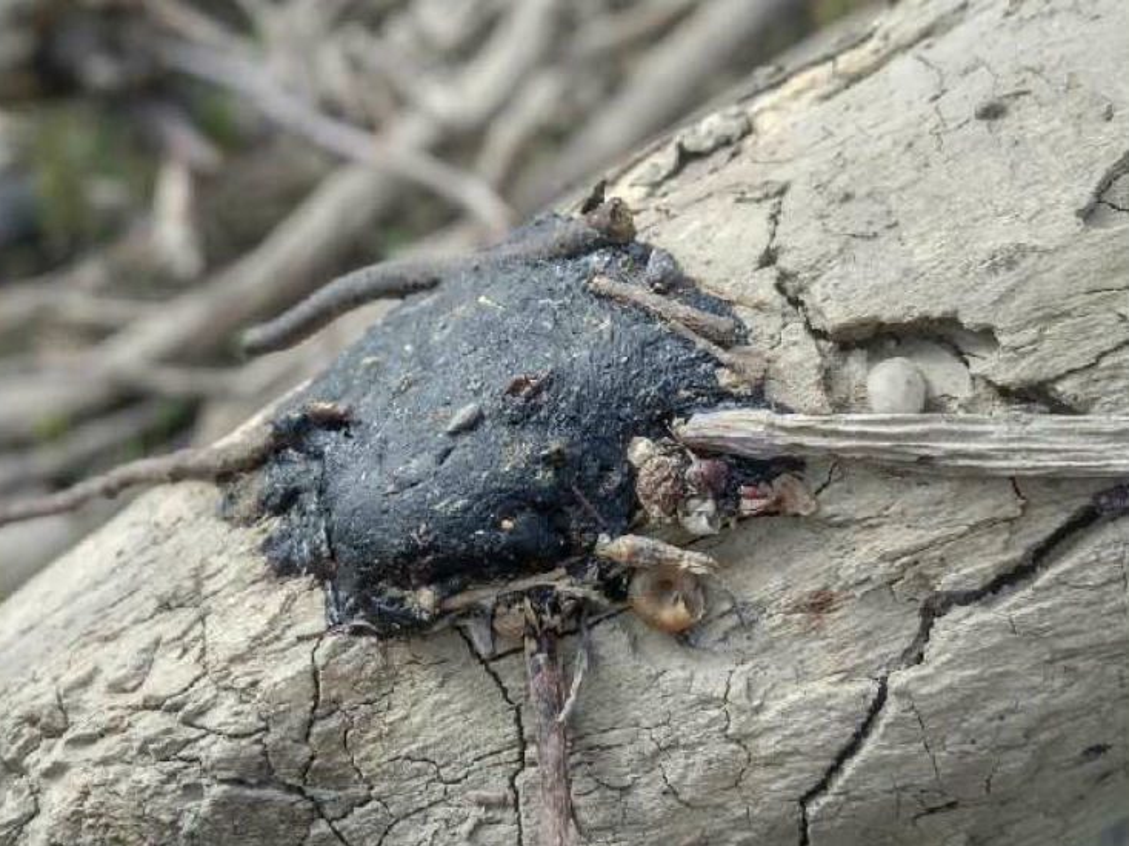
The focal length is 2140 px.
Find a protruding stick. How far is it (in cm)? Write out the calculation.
Pixel: (431, 274)
Edge pixels: (246, 333), (628, 216)
Size in pixels = sqrt((628 - 246)^2 + (333 - 216)^2) = 400 px
Actual size ≈ 3.5 cm
Distance from the camera = focal length * actual size / size in pixels = 2140 * 3.5 / 400 = 18.7 cm
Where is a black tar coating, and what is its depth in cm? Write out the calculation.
Pixel: (496, 465)
Edge pixels: (269, 557), (722, 303)
Size in pixels = sqrt((722 - 269)^2 + (557 - 303)^2) = 519 px
Actual size ≈ 4.1 cm
Distance from the camera = focal length * actual size / size in pixels = 2140 * 4.1 / 519 = 16.9 cm
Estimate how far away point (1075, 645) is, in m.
0.163
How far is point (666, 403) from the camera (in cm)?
16.6
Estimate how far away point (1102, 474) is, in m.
0.159
